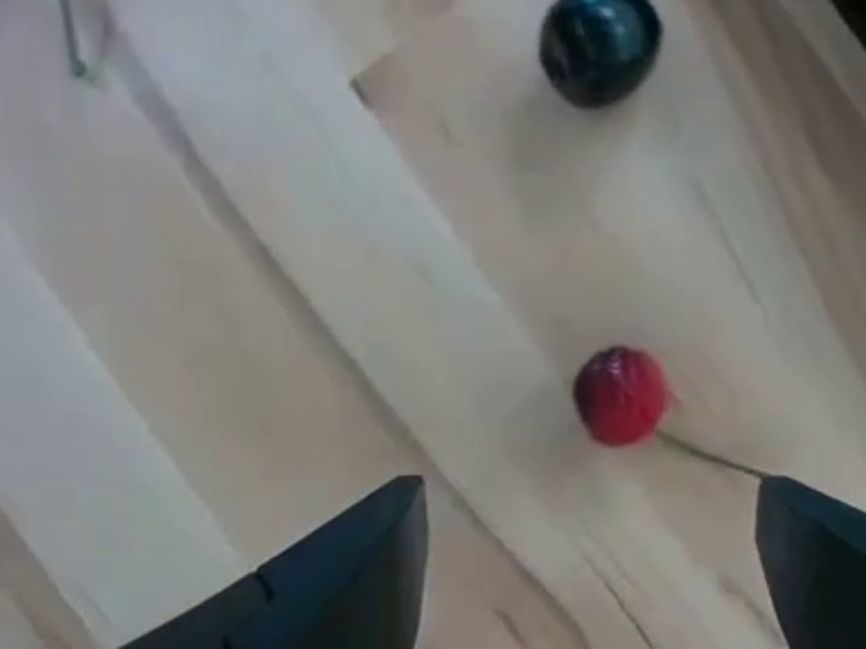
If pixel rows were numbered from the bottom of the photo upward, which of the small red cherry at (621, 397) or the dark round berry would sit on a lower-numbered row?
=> the small red cherry
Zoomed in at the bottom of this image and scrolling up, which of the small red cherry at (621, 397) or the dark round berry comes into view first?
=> the small red cherry
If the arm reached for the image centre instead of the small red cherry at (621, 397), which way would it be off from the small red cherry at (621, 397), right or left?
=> left
